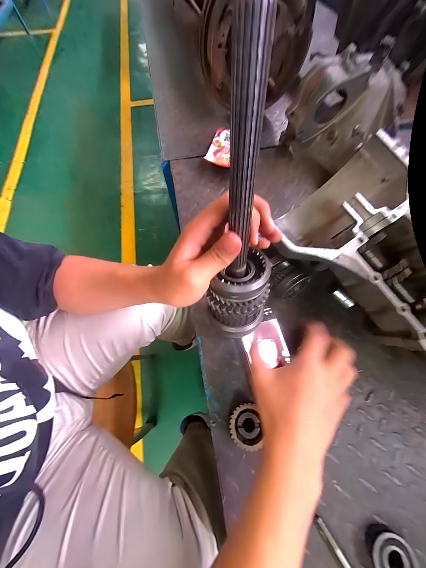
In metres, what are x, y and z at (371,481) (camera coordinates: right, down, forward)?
(0.230, 0.288, 0.269)

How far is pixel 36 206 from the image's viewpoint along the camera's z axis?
1619 millimetres

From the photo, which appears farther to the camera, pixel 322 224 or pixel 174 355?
pixel 174 355

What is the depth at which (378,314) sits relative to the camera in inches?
11.57

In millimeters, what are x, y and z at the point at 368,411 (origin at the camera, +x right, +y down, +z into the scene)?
(253, 206, 300)

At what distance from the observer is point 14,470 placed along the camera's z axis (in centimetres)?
18.2

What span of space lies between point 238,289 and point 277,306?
19.3 cm

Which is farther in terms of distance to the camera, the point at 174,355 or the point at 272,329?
the point at 174,355

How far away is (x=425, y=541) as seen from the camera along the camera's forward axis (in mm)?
247

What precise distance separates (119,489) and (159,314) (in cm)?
28.8

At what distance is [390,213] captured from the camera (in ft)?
0.92

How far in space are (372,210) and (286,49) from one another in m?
0.45

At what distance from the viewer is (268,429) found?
0.656ft

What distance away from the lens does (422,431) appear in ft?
0.95

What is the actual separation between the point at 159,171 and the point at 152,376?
1429 mm

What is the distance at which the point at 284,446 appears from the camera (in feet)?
0.60

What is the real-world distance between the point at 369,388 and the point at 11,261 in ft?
1.86

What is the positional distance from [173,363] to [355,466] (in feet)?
2.65

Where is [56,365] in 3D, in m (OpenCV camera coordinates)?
(-0.311, 0.162, 0.366)

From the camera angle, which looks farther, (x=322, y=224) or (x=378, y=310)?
(x=322, y=224)

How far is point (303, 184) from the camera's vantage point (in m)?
0.46

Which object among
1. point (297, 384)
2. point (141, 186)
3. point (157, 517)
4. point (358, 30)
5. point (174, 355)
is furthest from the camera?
point (141, 186)

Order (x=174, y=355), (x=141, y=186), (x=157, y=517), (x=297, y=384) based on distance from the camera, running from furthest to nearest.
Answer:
(x=141, y=186) > (x=174, y=355) > (x=157, y=517) > (x=297, y=384)
